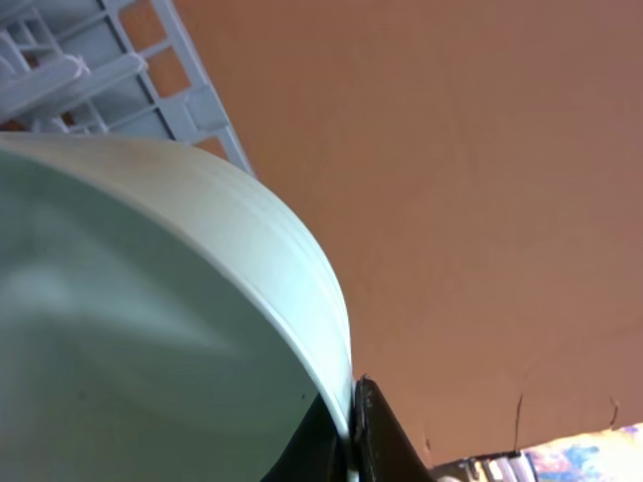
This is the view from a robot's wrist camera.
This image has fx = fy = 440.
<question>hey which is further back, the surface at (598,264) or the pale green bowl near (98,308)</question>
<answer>the surface at (598,264)</answer>
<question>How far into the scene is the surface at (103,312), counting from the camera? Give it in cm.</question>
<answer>about 14.5 cm</answer>
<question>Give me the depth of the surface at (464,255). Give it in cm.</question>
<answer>about 42.9 cm</answer>
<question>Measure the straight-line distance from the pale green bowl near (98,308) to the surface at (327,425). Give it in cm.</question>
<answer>about 10.4 cm</answer>
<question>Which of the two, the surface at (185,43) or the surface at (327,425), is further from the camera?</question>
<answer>the surface at (185,43)</answer>
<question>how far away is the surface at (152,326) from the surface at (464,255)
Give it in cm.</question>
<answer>about 34.6 cm</answer>
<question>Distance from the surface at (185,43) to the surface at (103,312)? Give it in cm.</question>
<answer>about 21.0 cm</answer>
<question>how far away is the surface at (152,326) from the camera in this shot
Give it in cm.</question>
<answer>about 14.6 cm</answer>
